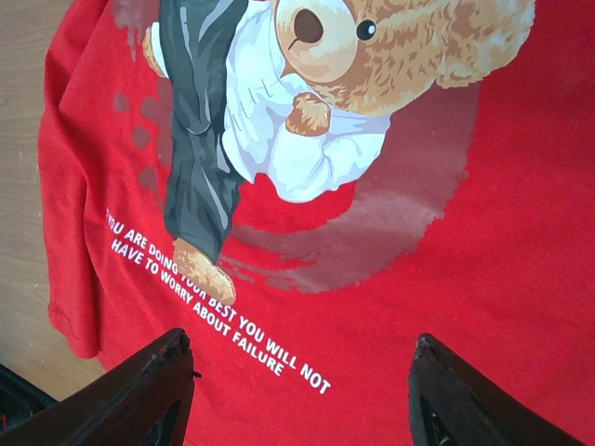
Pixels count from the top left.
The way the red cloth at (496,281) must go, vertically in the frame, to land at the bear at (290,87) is up.
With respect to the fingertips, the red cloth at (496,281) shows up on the right side of the frame.
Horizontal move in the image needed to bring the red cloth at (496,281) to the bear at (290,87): left.
